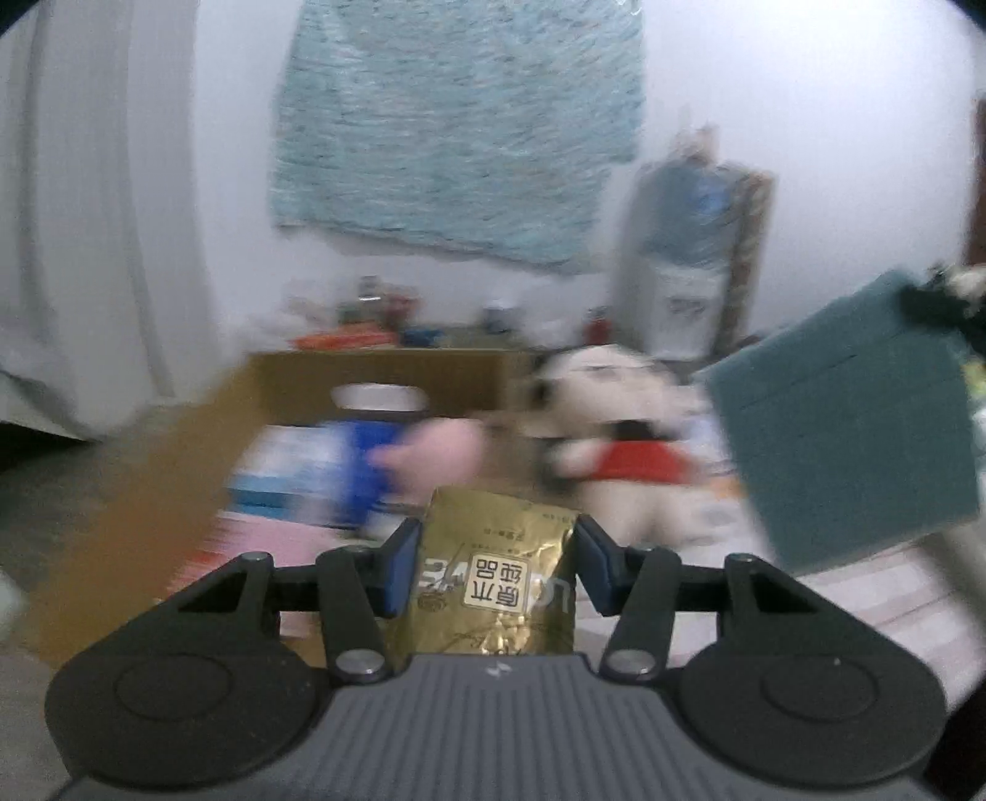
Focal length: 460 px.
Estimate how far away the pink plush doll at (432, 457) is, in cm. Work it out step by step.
True size ≈ 8.1 cm
Endpoints: (391, 479), (484, 430)
Size in pixels = √((484 - 391)² + (479 - 430)²) = 105 px
Distance = focal length × true size / size in pixels = 460 × 8.1 / 105 = 35.5 cm
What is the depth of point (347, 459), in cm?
36.7
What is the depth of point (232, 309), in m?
1.220
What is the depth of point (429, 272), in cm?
169.6
